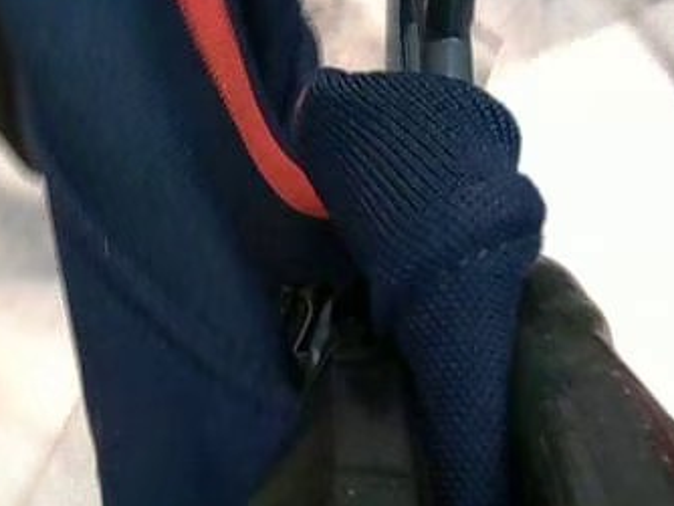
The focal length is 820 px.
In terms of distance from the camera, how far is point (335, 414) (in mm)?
62

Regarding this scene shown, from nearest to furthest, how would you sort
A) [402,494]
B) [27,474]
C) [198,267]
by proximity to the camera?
[402,494]
[198,267]
[27,474]

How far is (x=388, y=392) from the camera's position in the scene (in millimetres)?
65

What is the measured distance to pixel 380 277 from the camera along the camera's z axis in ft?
0.230

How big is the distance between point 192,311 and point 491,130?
1.84 inches

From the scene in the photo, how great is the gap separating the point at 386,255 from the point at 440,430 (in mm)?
16

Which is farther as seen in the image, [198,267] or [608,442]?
[198,267]

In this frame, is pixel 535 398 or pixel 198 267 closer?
pixel 535 398

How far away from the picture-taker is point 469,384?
0.064 meters

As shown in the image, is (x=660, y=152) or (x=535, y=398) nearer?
(x=535, y=398)

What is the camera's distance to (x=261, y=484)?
0.210 ft

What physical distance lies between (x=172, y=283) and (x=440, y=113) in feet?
0.146

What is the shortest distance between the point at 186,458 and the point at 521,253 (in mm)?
57

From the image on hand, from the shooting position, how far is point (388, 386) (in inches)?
2.59

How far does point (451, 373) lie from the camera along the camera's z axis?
6.4cm

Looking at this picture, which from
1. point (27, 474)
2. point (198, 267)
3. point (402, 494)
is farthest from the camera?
point (27, 474)

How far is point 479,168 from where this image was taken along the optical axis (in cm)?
7.2

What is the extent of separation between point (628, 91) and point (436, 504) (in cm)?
105.5

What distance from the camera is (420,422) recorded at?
64 millimetres

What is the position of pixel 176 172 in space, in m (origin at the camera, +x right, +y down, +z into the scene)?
(-0.020, -0.010, 0.100)

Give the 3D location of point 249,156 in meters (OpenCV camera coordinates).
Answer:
(-0.011, -0.012, 0.099)

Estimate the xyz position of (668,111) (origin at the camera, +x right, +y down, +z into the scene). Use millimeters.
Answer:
(409, -173, 1011)
